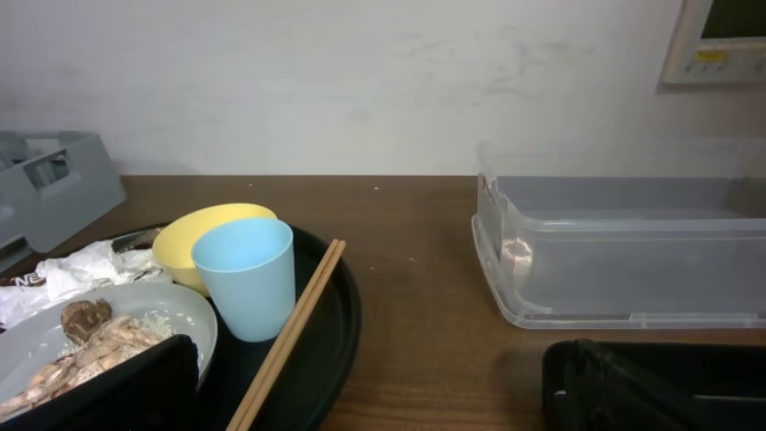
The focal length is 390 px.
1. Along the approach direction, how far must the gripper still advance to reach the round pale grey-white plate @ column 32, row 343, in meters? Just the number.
0.173
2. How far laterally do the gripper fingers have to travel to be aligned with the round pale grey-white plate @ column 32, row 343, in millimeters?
left: 289
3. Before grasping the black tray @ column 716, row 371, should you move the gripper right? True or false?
true
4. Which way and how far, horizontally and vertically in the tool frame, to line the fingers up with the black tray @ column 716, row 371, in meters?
right: 0.223 / down: 0.130
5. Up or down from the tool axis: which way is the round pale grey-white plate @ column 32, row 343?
down
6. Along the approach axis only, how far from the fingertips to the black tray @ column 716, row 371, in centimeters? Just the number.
11.9
